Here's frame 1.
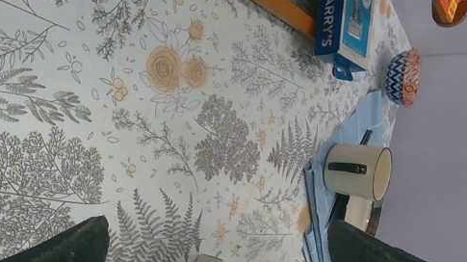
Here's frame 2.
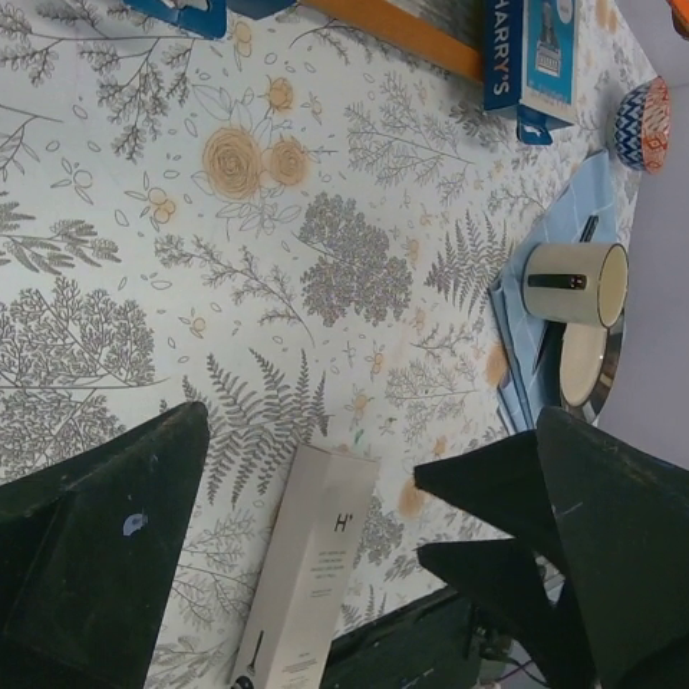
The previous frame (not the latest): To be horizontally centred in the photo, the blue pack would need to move left.
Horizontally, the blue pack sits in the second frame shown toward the right.
